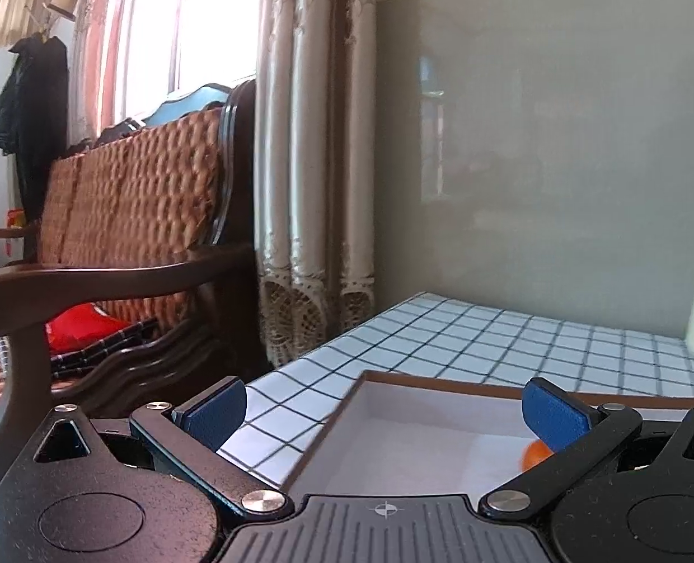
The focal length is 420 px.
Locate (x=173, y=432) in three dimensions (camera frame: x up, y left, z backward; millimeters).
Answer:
(-34, 40, -84)

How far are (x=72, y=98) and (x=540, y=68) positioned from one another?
1.94 meters

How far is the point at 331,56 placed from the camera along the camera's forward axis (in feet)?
1.98

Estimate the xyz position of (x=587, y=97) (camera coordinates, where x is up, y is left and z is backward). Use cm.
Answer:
(26.7, -33.7, -48.4)

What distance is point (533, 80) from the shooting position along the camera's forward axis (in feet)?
1.73

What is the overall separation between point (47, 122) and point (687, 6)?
2.30m

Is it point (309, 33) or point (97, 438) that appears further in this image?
point (309, 33)

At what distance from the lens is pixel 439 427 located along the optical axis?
1.031 ft

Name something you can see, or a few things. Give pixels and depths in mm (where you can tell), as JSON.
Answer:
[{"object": "small orange fruit", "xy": [534, 454]}, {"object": "wooden woven-back chair", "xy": [107, 252], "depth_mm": 1019}]

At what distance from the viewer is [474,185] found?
620 mm

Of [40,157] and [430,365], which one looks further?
[40,157]

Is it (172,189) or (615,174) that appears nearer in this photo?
(615,174)

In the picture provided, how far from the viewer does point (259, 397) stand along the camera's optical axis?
14.69 inches

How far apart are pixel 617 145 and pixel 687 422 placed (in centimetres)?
54.9

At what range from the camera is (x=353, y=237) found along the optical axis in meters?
0.67

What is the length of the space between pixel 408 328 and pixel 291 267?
0.757 ft

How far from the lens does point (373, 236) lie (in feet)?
2.27

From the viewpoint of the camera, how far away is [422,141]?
657 millimetres
